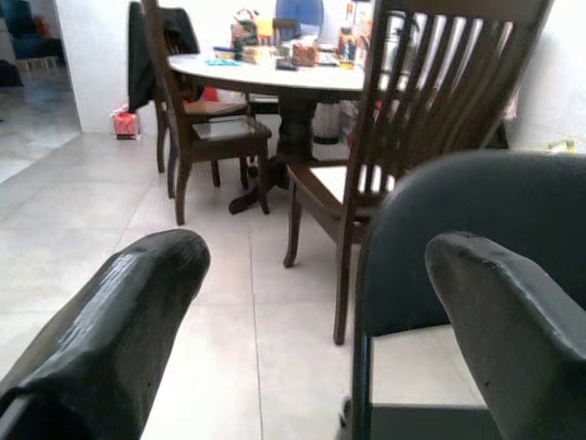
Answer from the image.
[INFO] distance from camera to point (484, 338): 8.0cm
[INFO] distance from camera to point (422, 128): 79.9cm
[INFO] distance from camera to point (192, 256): 9.6cm
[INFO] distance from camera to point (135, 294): 6.8cm
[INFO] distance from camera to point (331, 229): 95.9cm
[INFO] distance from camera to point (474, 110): 80.9cm
